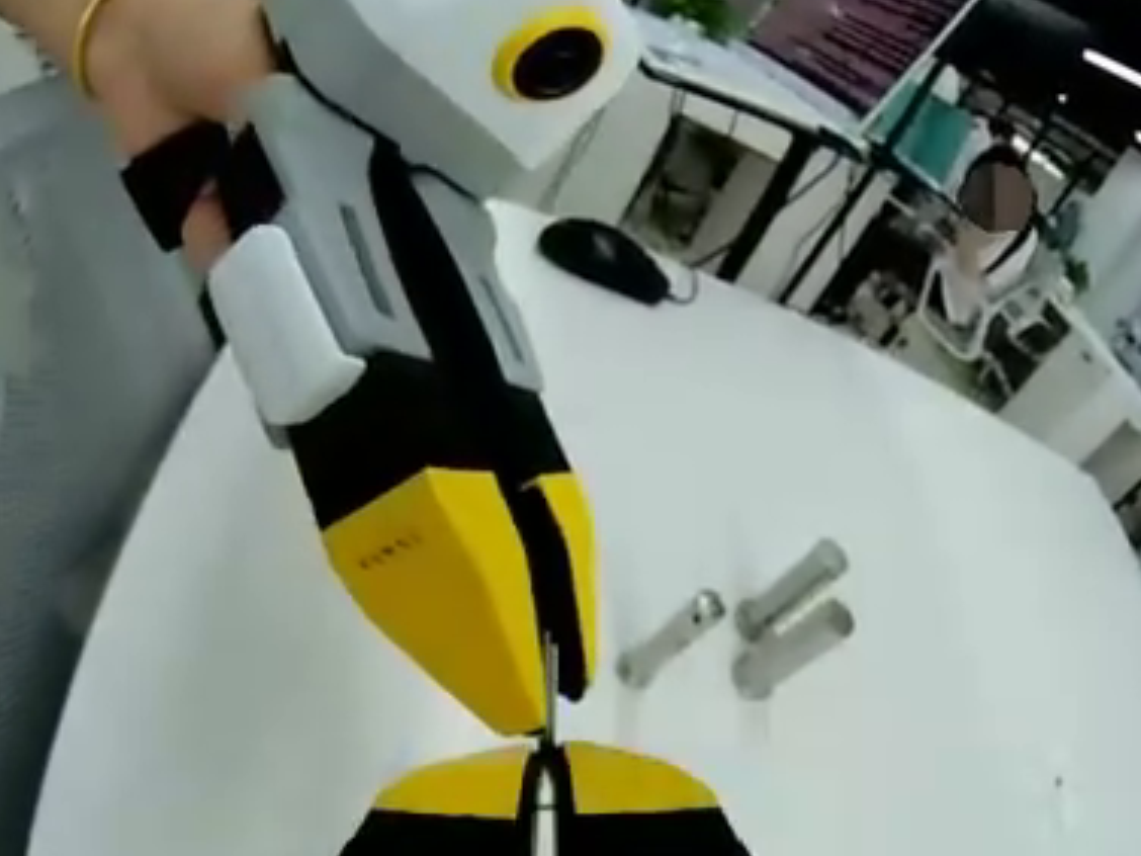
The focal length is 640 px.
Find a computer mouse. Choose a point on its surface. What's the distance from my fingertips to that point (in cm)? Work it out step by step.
Where the fingertips would meet: pixel (548, 756), depth ≈ 12.5 cm
Computer mouse: pixel (575, 244), depth ≈ 47.2 cm
Forward = object depth - fingertip depth = 47.2 - 12.5 = 34.7 cm
Right of the fingertips ≈ 3.1 cm
Down from the fingertips ≈ -22.8 cm
Straight-line distance = √(forward² + right² + down²) = √(34.7² + 3.1² + (-22.8)²) = 41.6 cm
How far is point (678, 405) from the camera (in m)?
0.417
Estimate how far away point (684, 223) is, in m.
2.487
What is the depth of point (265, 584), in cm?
23.6
